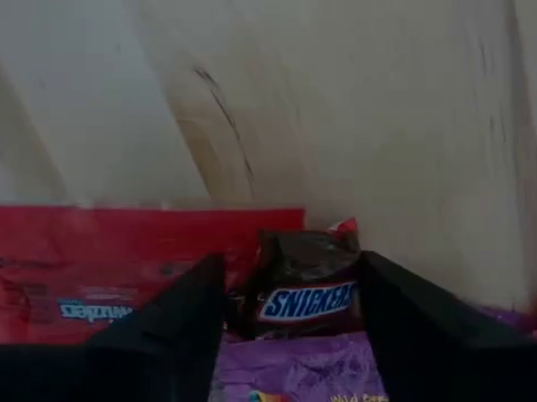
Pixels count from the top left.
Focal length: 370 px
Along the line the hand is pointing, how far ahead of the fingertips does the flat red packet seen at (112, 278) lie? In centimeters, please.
1.1 cm
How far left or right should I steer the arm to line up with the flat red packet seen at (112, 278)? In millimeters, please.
Left: 57 mm
